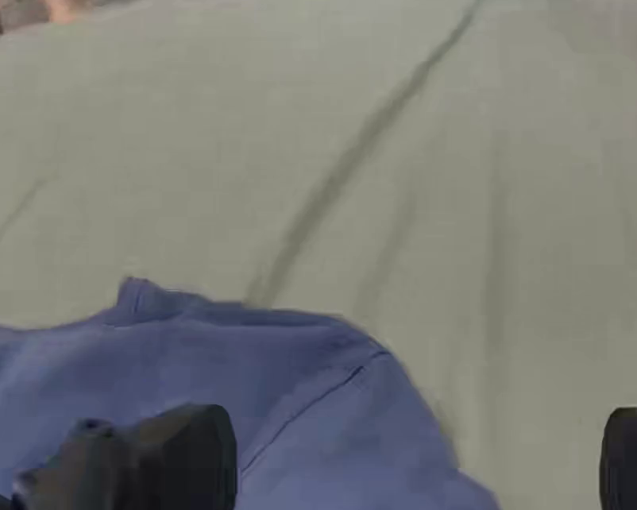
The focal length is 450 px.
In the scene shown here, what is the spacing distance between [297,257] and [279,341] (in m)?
0.064

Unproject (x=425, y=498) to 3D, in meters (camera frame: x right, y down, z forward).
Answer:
(0.038, 0.098, 0.160)

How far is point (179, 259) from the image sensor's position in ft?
0.925

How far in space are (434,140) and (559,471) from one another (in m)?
0.250

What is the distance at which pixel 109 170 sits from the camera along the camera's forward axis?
36.7 cm

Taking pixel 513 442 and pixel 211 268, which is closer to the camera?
pixel 513 442

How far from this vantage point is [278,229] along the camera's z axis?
0.287 meters

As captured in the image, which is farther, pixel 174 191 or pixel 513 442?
pixel 174 191

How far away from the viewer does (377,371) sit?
200 millimetres

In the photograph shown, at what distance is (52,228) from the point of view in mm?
326

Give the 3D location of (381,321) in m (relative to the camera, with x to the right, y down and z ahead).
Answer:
(0.032, 0.034, 0.229)

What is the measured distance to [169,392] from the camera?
21.3 cm

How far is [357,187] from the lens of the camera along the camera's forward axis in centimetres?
30.4

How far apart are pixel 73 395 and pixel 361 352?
0.510 ft

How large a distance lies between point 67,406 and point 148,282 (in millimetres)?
84

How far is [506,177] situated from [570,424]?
0.178m

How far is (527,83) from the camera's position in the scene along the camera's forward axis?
1.234 ft

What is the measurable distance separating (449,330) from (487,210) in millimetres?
93

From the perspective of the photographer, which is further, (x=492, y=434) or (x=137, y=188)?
(x=137, y=188)

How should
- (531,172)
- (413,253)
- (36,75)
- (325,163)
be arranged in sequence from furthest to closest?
1. (36,75)
2. (325,163)
3. (531,172)
4. (413,253)

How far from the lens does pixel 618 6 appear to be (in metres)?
0.539

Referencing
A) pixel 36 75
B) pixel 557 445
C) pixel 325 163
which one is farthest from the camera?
pixel 36 75

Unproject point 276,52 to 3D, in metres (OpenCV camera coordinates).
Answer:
(-0.057, -0.231, 0.490)
